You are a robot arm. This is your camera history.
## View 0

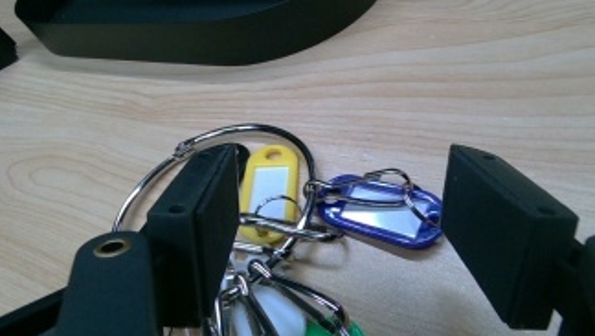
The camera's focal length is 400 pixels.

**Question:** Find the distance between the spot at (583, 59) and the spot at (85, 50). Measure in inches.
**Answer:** About 11.4 in

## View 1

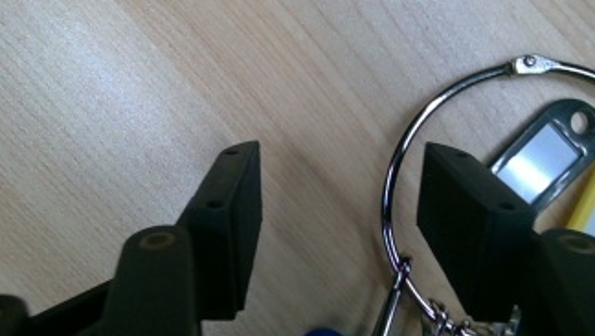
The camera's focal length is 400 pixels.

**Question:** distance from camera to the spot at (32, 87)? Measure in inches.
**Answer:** About 4.6 in

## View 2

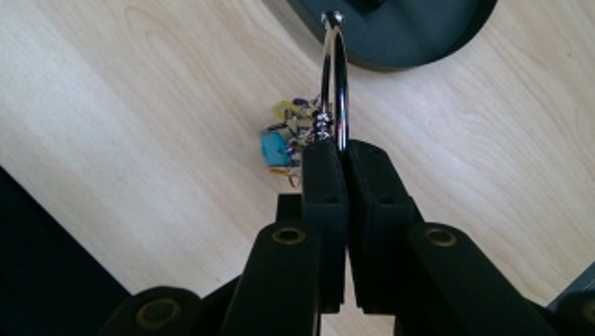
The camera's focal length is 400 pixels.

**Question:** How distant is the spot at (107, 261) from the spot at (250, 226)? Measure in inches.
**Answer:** About 4.2 in

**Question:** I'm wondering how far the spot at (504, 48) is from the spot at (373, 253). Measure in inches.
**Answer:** About 11.9 in

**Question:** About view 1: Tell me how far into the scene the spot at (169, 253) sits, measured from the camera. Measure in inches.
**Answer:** About 2.6 in

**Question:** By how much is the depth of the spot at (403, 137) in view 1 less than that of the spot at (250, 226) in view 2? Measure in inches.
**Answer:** 7.5 in

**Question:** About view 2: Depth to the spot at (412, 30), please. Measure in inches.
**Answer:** About 12.0 in

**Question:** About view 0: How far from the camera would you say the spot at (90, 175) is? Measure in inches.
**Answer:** About 8.0 in

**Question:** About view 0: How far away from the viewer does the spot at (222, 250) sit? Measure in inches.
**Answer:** About 3.4 in

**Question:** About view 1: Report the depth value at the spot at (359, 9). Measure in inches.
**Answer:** About 4.5 in

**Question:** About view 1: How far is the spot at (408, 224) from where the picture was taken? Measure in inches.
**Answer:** About 4.8 in

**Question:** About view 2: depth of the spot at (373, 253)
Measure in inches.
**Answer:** About 3.2 in

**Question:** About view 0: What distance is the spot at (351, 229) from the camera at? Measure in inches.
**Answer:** About 5.5 in

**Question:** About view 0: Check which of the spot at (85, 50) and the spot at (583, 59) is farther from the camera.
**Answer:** The spot at (85, 50)

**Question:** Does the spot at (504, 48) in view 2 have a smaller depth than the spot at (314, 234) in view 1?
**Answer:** No

